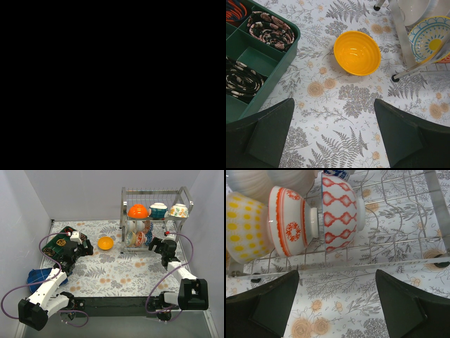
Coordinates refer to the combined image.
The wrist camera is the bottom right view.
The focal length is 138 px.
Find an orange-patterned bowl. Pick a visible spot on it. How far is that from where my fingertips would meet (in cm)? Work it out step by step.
Where the fingertips would meet: pixel (336, 273), depth ≈ 14.9 cm
Orange-patterned bowl: pixel (289, 222), depth ≈ 18.1 cm
Forward = object depth − fingertip depth = 18.1 − 14.9 = 3.2 cm
Right of the fingertips ≈ -6.3 cm
Down from the fingertips ≈ -6.3 cm
Straight-line distance = √(forward² + right² + down²) = √(3.2² + (-6.3)² + (-6.3)²) = 9.5 cm
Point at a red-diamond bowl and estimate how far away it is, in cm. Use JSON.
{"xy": [340, 212], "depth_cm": 15.9}
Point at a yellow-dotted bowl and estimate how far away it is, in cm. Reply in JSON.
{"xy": [243, 229], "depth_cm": 19.2}
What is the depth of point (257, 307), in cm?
7.4
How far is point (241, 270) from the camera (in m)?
0.264
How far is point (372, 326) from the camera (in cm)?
23.6
